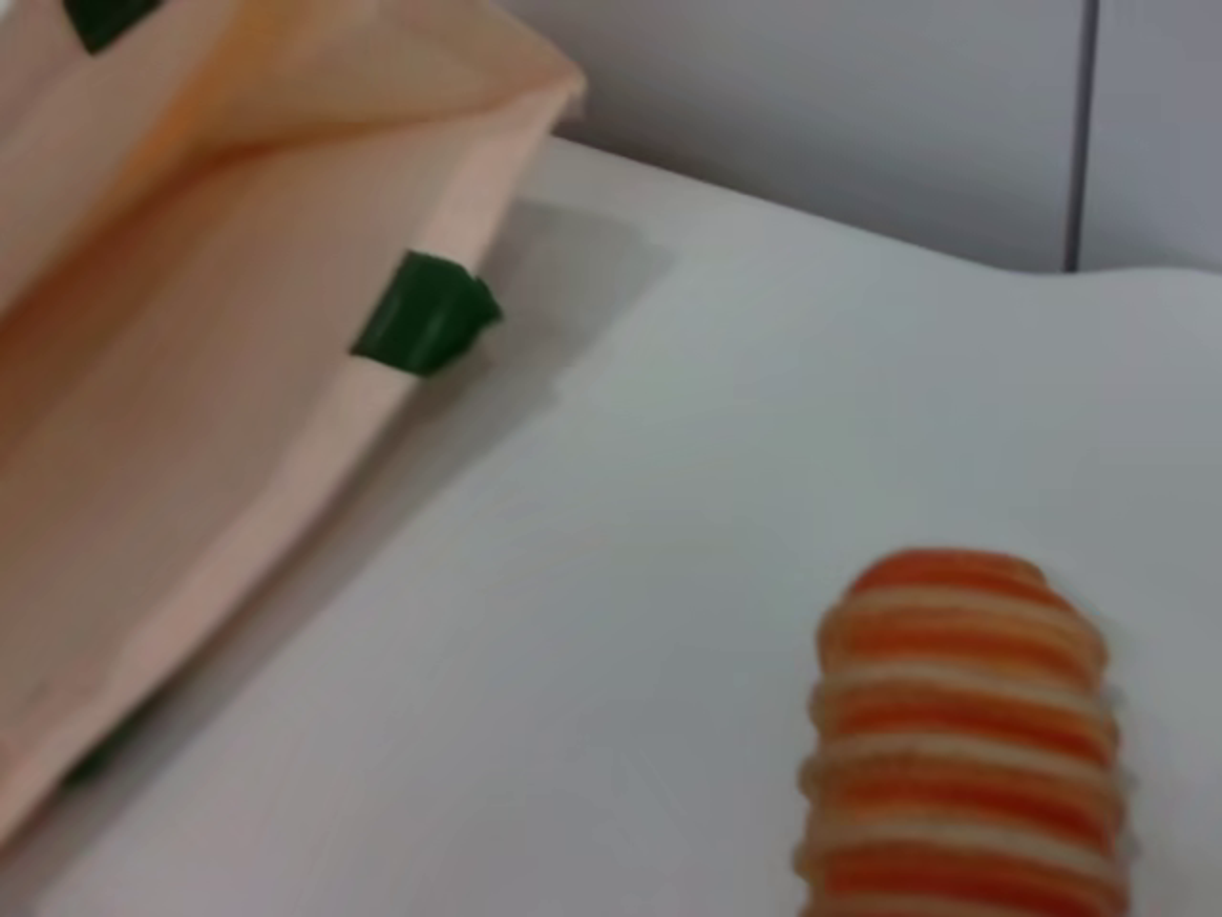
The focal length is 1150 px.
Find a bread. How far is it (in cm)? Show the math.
Location: (961, 784)
Edges: (821, 733), (1117, 733)
Apparent span = 1117 - 821 = 296 px
Actual span ≈ 6.3 cm
Depth = focal length * actual span / apparent span = 1150 * 6.3 / 296 = 24.5 cm
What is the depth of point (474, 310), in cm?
37.9
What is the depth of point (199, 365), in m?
0.400
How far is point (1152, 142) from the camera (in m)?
0.342
